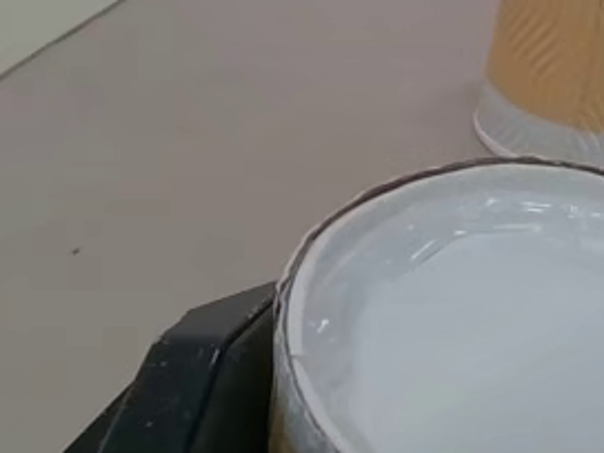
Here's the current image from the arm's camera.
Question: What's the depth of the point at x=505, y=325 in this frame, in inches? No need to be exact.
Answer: 3 in

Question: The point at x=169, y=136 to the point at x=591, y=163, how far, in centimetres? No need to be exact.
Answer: 13 cm

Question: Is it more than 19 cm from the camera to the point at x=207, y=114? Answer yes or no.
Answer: Yes

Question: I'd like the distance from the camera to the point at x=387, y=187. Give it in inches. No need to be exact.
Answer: 4 in

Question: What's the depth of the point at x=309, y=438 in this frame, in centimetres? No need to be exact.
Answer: 7 cm

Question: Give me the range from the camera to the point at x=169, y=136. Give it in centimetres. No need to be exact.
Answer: 29 cm

